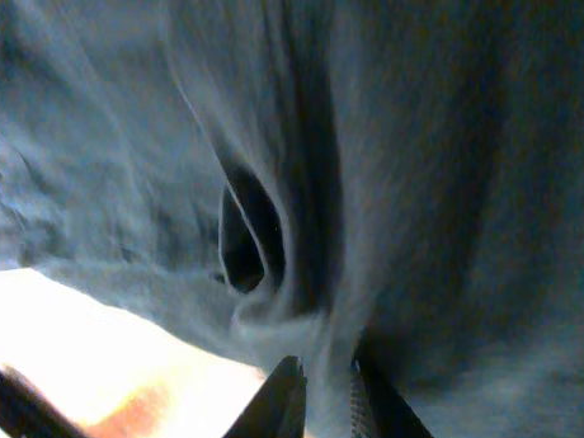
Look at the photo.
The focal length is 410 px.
Left or right: which way must the jaws travel to line up with the black fabric at 531,211? Answer: Right.
How far ahead, along the approach direction, is the black fabric at 531,211 from the gripper fingers in inches? Roughly is fine. Answer: Around 1 inch.
wrist camera: gripper needs up or down to point at the black fabric at 531,211? Answer: Up.
